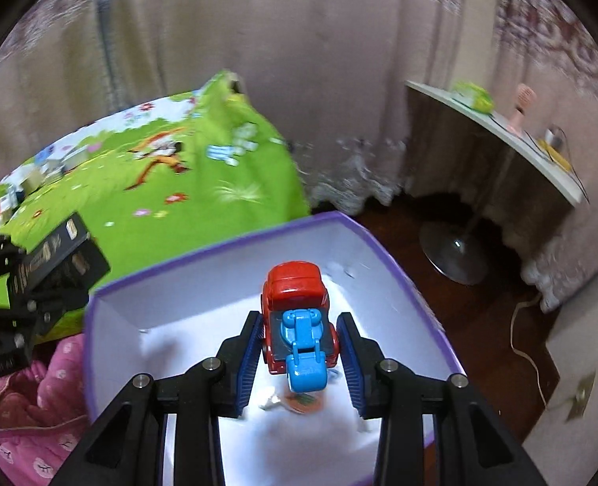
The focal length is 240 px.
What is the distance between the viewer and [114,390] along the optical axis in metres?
0.155

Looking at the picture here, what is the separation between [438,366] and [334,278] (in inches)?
7.71

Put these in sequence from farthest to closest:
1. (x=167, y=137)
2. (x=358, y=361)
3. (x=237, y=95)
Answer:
(x=167, y=137)
(x=237, y=95)
(x=358, y=361)

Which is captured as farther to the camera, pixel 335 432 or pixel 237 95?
pixel 237 95

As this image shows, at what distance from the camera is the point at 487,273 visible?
3.312 ft

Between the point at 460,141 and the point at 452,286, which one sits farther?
the point at 460,141

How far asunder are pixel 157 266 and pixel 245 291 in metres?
0.125

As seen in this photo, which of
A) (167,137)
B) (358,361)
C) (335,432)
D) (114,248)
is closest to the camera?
(358,361)

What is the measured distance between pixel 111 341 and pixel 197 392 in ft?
0.764

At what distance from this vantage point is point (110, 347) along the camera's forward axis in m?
0.187

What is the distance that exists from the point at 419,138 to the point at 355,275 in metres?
0.956

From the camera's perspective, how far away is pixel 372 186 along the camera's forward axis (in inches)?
41.66

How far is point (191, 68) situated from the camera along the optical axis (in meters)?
0.532

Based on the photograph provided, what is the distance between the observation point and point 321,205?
1.086 m

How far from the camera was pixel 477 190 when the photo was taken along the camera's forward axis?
1.187 meters

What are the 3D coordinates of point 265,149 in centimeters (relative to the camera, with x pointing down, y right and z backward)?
(-13.5, -4.8, -33.2)

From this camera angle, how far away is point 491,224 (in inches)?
46.99

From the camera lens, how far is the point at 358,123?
2.575 feet

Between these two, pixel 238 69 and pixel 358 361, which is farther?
pixel 238 69

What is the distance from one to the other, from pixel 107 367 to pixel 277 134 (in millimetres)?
375

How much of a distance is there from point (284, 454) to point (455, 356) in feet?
0.676

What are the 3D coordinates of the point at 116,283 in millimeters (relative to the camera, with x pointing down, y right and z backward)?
(41, -196, -205)

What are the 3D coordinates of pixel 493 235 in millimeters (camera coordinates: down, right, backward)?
(-64, 1233, -1183)
